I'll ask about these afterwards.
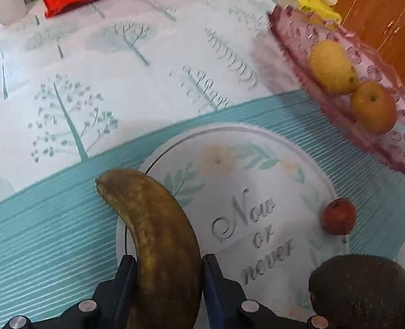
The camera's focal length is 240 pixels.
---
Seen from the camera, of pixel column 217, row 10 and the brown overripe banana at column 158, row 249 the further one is pixel column 217, row 10.
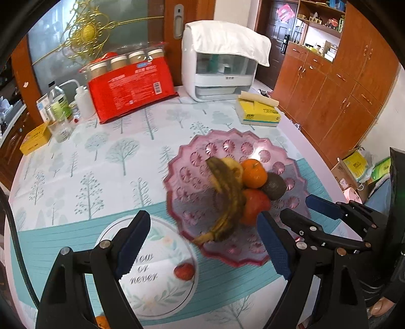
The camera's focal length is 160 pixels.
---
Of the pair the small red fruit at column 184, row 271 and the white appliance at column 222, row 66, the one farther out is the white appliance.
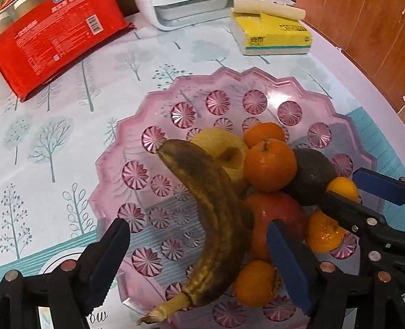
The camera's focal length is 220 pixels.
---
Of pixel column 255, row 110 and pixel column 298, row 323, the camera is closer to pixel column 298, row 323.
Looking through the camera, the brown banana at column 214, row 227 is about 15.4cm away.
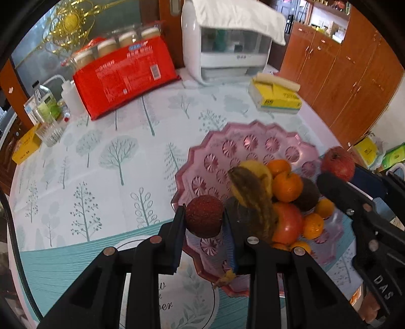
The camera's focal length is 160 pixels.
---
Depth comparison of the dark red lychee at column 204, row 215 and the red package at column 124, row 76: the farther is the red package.
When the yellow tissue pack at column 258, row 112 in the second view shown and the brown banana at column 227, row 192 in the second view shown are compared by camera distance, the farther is the yellow tissue pack.
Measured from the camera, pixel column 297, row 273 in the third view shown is 7.6cm away.
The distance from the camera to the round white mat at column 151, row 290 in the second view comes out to 19.6cm.
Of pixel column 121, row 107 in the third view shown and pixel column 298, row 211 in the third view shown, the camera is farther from pixel column 121, row 107 in the third view shown.
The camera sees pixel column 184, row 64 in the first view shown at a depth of 24.9cm.
